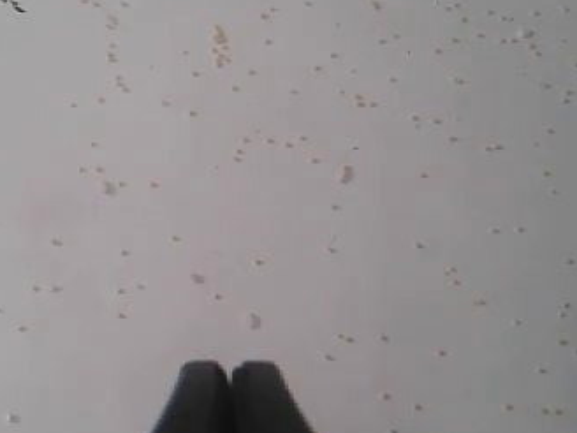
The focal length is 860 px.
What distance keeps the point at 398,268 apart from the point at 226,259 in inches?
2.28

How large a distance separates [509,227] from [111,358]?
0.140 metres

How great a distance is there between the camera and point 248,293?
0.286 meters

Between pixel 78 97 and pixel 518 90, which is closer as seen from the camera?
pixel 78 97

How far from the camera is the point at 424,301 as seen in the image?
294 millimetres

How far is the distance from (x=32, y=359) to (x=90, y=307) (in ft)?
0.081

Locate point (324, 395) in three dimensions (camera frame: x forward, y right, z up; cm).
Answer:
(28.5, 1.1, -5.8)

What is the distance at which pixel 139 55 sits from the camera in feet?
0.964

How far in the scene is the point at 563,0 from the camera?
0.318 metres

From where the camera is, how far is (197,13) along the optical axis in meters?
0.299

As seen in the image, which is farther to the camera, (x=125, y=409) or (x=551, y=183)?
(x=551, y=183)

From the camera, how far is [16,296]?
0.904ft

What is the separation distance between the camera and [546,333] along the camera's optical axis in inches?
11.75

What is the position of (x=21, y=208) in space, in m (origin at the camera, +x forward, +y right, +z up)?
(0.280, -0.088, 0.003)

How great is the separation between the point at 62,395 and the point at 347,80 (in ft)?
0.468

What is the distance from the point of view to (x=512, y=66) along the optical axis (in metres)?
0.312

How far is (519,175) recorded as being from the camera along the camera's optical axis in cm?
30.6

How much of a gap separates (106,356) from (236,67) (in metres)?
0.107

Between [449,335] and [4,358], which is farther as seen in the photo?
[449,335]

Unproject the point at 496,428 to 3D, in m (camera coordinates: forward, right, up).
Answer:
(0.291, 0.067, -0.069)

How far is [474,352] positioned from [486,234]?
40mm
